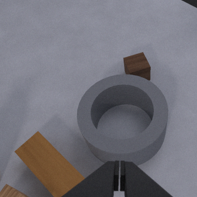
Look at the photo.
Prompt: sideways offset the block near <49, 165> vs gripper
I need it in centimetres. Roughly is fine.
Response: Left 8 centimetres.

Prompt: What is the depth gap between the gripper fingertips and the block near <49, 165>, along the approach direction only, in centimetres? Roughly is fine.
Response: 15 centimetres.

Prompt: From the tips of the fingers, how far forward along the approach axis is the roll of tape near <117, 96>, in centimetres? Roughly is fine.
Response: 22 centimetres.

